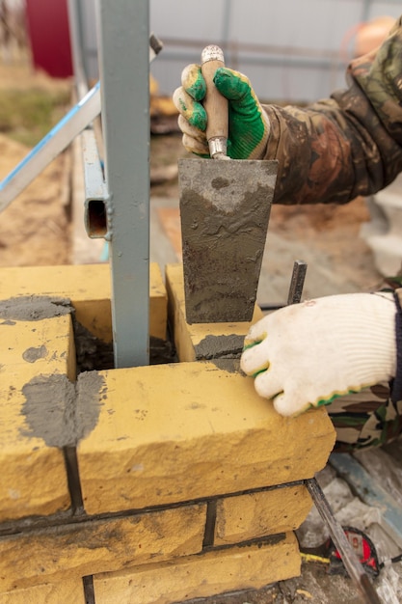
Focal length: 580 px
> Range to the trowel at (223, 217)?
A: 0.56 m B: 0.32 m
A
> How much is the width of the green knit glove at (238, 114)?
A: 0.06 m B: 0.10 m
B
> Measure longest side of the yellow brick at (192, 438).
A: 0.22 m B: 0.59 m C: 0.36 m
A
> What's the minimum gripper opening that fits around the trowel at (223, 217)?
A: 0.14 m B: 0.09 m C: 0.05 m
B
